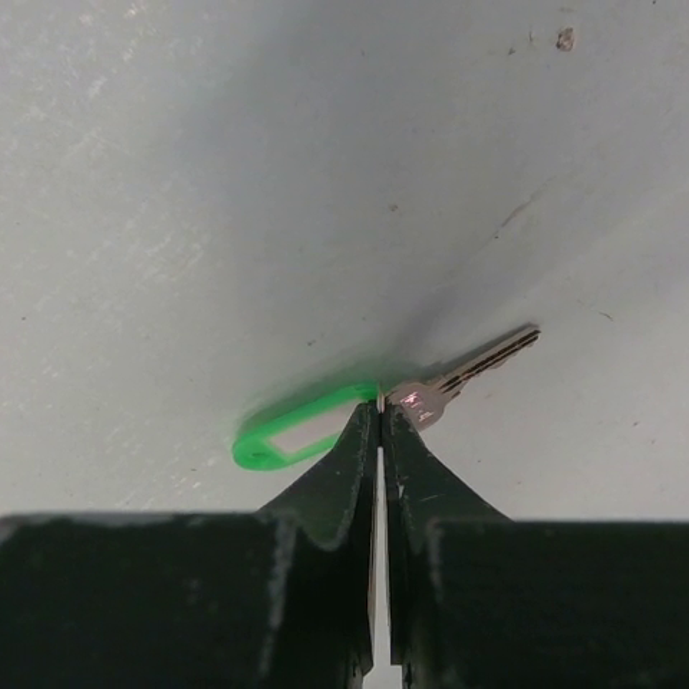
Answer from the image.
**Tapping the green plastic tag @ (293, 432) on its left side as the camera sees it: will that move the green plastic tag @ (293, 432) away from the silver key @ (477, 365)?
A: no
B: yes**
A

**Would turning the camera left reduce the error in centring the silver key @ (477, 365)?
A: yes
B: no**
B

